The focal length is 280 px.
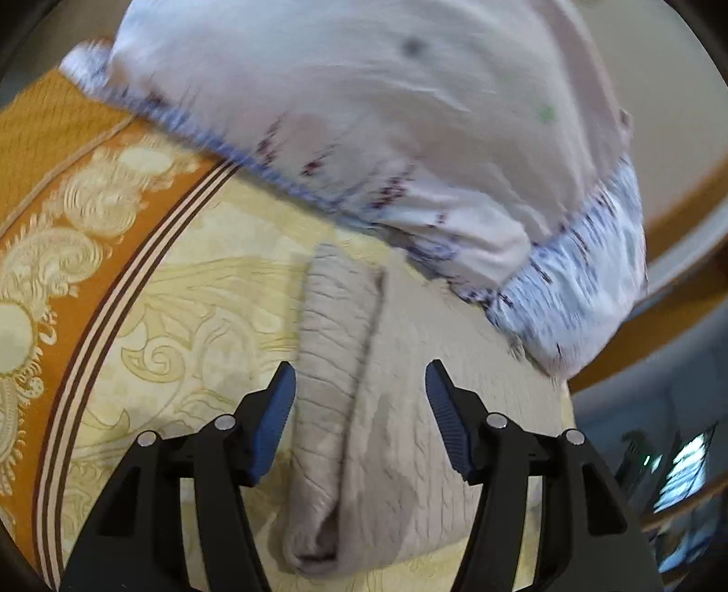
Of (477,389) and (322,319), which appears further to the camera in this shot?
(477,389)

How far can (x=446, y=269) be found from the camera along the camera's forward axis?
290mm

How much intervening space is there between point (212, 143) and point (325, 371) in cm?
18.8

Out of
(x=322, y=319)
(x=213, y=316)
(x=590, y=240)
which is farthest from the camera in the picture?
(x=590, y=240)

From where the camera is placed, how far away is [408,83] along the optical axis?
14.0 centimetres

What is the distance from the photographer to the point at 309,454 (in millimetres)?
113

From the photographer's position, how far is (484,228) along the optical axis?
0.255m

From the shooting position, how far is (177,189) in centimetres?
14.6

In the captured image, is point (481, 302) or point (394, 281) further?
point (481, 302)

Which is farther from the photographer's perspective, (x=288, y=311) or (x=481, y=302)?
(x=481, y=302)

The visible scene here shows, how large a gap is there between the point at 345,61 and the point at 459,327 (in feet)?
0.865

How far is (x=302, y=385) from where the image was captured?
13.4cm

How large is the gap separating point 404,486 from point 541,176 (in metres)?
0.288

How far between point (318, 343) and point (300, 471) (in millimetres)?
68

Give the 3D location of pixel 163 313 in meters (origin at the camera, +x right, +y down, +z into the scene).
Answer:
(-0.098, 0.008, 0.113)

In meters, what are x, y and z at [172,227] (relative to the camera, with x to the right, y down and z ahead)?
(-0.113, -0.040, 0.135)

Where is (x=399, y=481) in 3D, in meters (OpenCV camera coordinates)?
(0.022, 0.112, 0.144)

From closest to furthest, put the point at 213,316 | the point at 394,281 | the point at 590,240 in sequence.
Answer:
1. the point at 213,316
2. the point at 394,281
3. the point at 590,240

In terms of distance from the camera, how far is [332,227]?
0.233m

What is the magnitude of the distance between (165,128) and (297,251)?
0.521 feet

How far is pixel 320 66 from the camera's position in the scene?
12.6cm

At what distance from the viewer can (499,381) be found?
0.301 meters

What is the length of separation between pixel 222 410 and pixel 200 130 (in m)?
0.195
